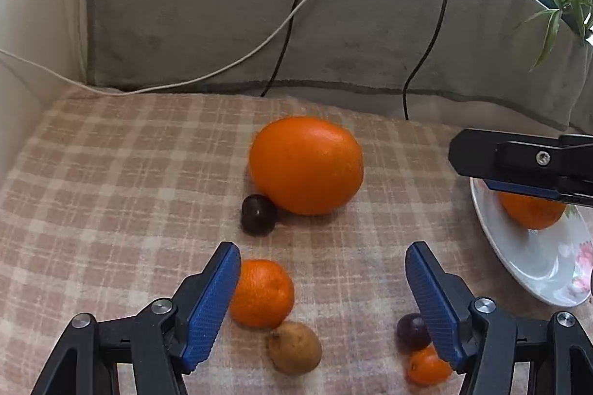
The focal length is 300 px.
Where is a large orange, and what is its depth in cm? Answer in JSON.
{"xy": [305, 164], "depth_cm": 17.5}
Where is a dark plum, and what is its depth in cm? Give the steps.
Pixel: (259, 214)
Opposite edges: (259, 194), (259, 234)
Size in pixels = 234 - 194 = 40 px
Actual size ≈ 2.6 cm
Distance = focal length · actual size / size in pixels = 300 · 2.6 / 40 = 19.5 cm
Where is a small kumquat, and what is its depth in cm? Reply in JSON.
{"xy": [427, 367], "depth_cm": 13.1}
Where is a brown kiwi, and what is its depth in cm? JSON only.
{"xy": [294, 347], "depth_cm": 12.7}
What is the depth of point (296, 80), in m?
0.302
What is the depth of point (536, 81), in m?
0.319
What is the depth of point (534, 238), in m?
0.241
